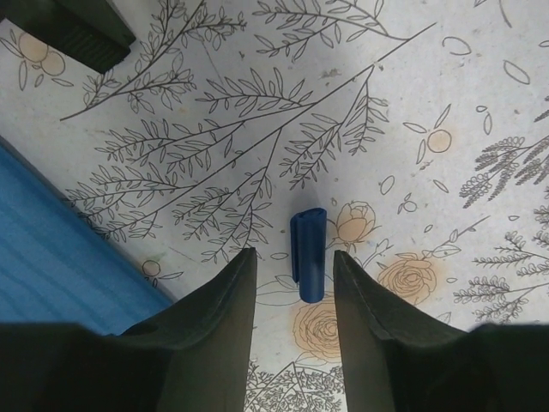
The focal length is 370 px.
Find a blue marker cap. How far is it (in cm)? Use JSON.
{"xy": [309, 221], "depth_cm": 14.5}
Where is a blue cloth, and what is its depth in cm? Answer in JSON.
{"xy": [28, 269], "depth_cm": 14.5}
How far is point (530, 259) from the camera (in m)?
0.164
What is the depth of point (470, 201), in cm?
15.2
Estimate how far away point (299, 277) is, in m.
0.158
